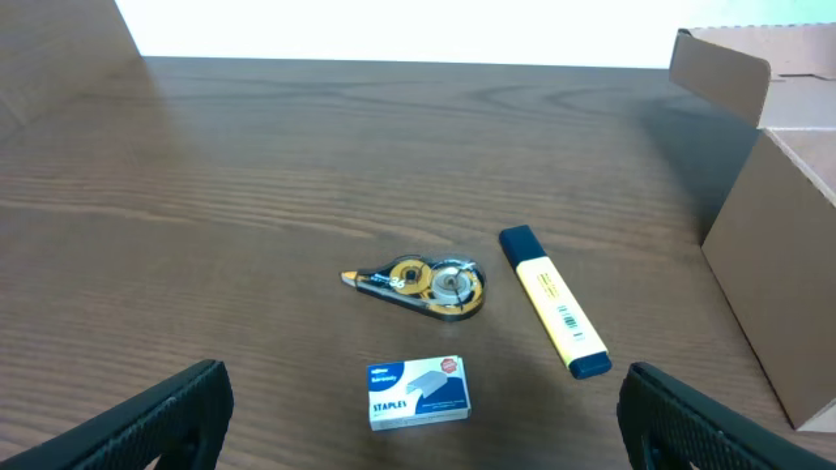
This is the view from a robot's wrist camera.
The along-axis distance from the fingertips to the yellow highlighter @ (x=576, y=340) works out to 4.8 inches.
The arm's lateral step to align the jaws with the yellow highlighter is 3.5 inches to the right.
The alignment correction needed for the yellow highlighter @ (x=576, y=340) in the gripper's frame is 3.5 inches to the right and 3.5 inches down.
